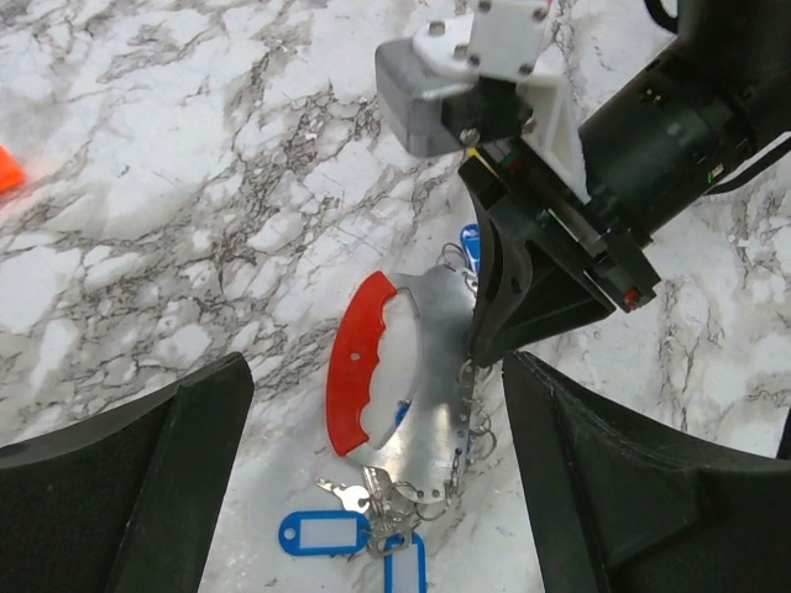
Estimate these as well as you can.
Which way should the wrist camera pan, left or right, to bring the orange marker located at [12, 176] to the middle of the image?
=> Left.
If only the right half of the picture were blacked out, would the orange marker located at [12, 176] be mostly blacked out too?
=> No.
